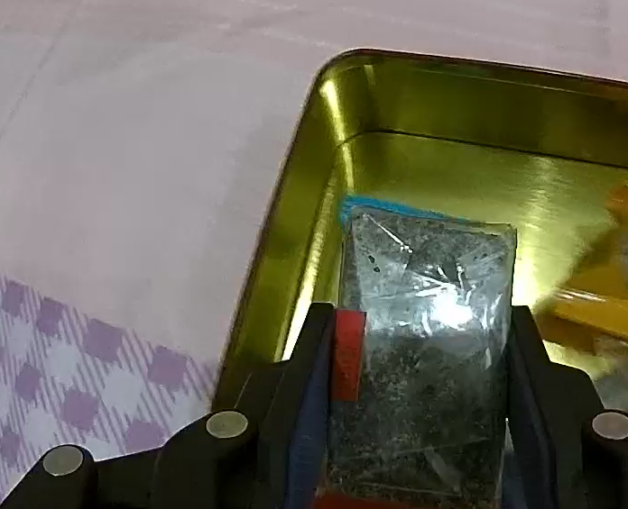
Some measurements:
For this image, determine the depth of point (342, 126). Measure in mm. 175mm
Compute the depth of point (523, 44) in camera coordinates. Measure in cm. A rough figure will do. 20cm
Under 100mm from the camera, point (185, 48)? no
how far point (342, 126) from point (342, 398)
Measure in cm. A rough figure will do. 10cm
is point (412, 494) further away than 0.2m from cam no
